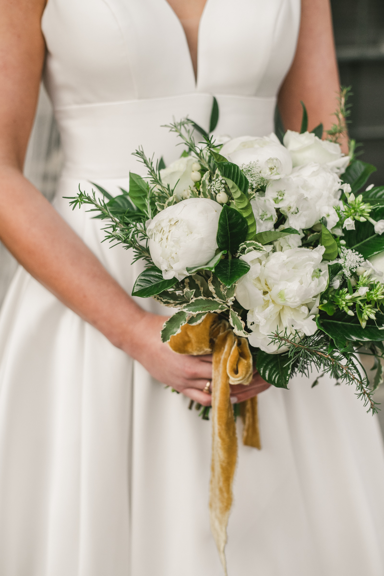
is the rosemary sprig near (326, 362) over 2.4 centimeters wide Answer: yes
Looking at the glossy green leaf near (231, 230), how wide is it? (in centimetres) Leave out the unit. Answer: 3.4
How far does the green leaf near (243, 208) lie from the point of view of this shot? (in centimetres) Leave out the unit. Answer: 62.9
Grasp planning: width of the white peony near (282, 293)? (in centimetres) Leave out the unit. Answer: 12.7
